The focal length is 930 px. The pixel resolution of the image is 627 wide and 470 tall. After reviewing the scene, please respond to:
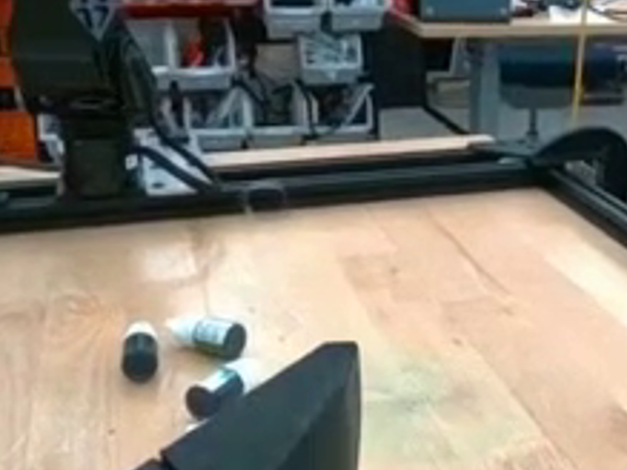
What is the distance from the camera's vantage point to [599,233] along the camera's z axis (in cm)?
67.2

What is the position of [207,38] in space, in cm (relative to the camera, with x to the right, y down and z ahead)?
(-24.7, -47.6, 232.3)

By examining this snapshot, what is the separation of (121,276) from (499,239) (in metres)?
0.261

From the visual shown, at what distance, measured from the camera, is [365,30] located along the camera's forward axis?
219.7cm

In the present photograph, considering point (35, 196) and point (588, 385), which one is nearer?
point (588, 385)

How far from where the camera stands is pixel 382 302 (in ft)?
1.885

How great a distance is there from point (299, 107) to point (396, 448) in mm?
1932

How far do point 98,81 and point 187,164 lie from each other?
0.105 metres

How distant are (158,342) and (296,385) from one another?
45.4cm

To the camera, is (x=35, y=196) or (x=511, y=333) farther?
(x=35, y=196)

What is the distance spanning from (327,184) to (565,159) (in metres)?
0.205

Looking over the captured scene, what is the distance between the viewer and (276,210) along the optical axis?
74.2 centimetres

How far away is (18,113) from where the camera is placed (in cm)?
262.9

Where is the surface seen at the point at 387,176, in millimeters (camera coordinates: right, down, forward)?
(64, -48, 768)

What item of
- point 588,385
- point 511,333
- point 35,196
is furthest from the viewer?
point 35,196

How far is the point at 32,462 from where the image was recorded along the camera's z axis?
0.433m

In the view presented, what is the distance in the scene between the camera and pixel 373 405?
46.2 cm

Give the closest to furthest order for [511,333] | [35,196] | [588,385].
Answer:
[588,385] → [511,333] → [35,196]

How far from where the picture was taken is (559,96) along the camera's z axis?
267.3 cm

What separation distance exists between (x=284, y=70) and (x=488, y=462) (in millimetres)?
1967

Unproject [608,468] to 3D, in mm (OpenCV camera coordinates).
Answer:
(131, 103, 400)

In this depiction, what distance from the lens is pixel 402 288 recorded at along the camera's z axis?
59.2cm
